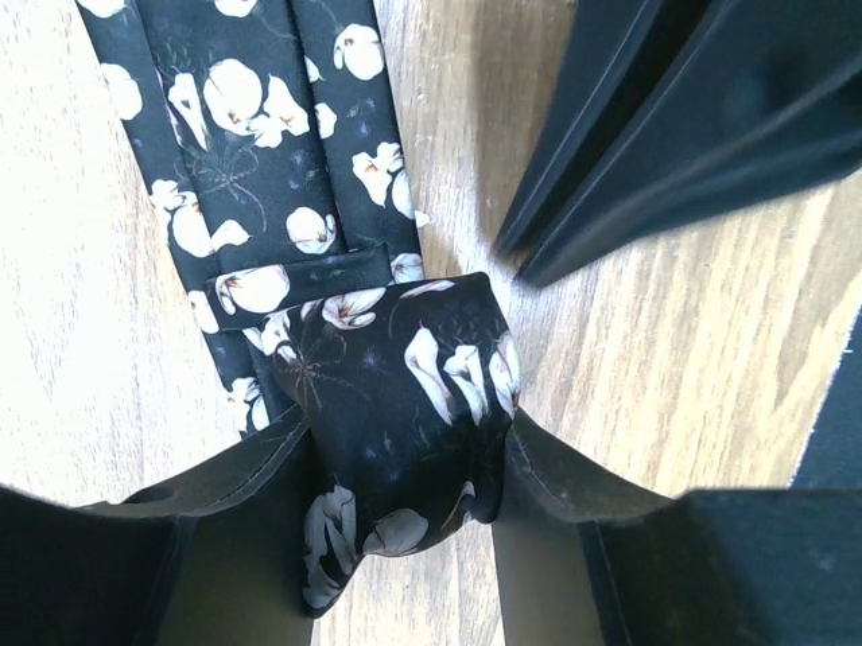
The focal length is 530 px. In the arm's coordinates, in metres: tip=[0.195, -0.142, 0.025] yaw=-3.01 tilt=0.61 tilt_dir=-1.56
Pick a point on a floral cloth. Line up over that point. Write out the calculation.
Floral cloth: at (256, 111)
Going straight down, the gripper lands at: (412, 395)
Offset right in the picture ~ -0.037 m
Offset up in the picture ~ 0.074 m
Picture right, in the arm's axes = (cos(yaw), sin(yaw)) = (cos(-3.01), sin(-3.01)) = (-0.991, -0.131)
Picture up, in the arm's axes = (-sin(yaw), cos(yaw)) = (0.131, -0.991)
Move = offset right * picture right + offset up * picture up = -0.037 * (-0.991, -0.131) + 0.074 * (0.131, -0.991) = (0.046, -0.068) m
New position = tip + move = (0.195, -0.142) + (0.046, -0.068) = (0.241, -0.210) m
Length of the move = sqrt(0.046**2 + (-0.068)**2) = 0.082 m
Lined up to begin with (within 0.02 m)? 0.082 >= 0.02, so no
